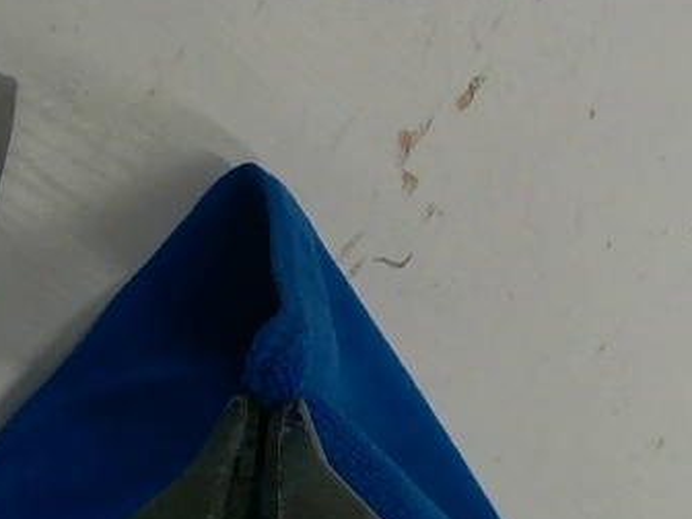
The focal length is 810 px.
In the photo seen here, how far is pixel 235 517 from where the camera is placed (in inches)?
3.47

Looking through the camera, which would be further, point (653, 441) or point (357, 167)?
point (653, 441)

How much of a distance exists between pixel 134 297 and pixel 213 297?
22mm

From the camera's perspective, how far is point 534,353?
329mm

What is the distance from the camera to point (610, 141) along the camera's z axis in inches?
13.34

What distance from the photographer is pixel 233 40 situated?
23.4 centimetres

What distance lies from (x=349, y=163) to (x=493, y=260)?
0.254 ft

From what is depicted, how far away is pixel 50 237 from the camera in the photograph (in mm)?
210

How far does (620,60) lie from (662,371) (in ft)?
0.487

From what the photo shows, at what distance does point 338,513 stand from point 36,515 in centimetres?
14.6

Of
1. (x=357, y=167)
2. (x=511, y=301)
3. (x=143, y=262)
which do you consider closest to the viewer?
(x=143, y=262)

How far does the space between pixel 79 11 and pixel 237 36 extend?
47 mm

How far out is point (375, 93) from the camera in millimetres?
266

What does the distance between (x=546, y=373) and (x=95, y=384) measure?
0.194m

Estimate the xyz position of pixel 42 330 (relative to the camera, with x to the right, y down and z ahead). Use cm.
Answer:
(-8.2, 1.9, 21.2)

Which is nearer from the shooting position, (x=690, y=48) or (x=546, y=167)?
(x=546, y=167)

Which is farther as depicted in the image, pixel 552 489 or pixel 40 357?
pixel 552 489

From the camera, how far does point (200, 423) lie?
0.219m

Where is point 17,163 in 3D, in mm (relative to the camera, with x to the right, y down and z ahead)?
(-84, -25, 203)

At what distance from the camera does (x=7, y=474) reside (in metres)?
0.204

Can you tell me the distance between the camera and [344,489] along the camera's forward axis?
9.7 centimetres

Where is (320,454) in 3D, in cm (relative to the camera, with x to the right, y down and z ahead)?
(-0.4, 2.7, 11.1)

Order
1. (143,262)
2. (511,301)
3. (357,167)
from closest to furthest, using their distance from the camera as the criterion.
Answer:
(143,262)
(357,167)
(511,301)
